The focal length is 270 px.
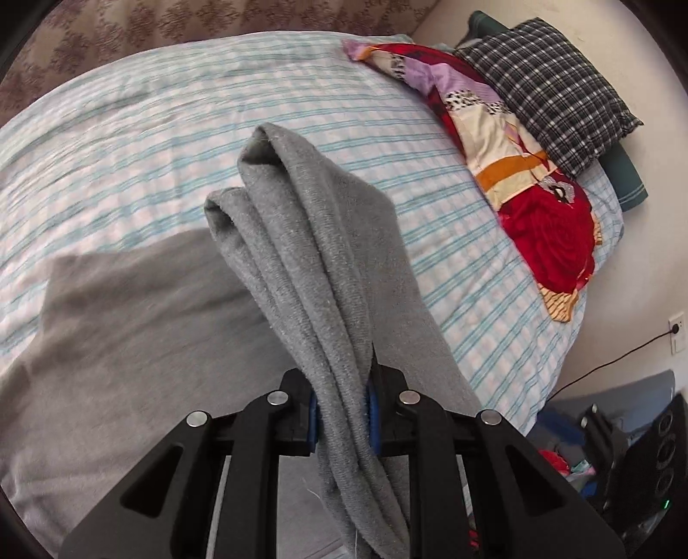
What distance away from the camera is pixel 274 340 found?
19.1 cm

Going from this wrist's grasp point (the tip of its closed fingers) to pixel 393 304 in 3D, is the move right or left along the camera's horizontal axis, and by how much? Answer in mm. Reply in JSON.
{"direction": "right", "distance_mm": 32}

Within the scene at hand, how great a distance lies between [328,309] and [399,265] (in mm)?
96

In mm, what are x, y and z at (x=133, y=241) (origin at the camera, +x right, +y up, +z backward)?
(-181, 35, -177)

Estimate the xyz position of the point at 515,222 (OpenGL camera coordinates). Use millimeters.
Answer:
(271, 93, -340)

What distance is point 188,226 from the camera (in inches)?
7.90

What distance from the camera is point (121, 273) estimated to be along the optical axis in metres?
0.144

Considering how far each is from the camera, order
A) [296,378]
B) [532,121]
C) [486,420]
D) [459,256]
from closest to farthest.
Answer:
1. [486,420]
2. [296,378]
3. [459,256]
4. [532,121]

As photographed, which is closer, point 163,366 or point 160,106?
point 163,366

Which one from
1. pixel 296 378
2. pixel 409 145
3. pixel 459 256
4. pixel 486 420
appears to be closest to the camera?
pixel 486 420

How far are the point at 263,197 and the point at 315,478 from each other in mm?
189

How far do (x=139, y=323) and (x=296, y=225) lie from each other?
0.151 meters

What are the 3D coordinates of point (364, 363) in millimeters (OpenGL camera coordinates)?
(8, -30, -92)

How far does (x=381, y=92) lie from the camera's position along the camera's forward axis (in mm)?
378

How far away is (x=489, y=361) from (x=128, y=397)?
13.38 inches

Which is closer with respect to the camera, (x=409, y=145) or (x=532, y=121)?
(x=409, y=145)

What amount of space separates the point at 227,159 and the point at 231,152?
0.010 meters

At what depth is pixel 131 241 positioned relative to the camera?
17.6cm

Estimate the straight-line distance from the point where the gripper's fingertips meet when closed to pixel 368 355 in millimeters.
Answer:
38

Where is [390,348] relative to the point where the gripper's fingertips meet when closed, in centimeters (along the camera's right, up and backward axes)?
(2.8, -0.2, -1.3)

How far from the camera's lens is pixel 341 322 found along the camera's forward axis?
0.293 feet

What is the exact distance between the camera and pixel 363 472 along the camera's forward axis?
81 millimetres

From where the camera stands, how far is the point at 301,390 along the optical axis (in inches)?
3.34

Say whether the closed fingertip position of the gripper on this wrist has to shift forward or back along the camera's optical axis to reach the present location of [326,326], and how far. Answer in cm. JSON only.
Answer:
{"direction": "back", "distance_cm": 4.4}

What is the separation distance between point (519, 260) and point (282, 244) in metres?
0.381

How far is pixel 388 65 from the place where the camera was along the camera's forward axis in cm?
37.3

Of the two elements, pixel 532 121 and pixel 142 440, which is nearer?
pixel 142 440
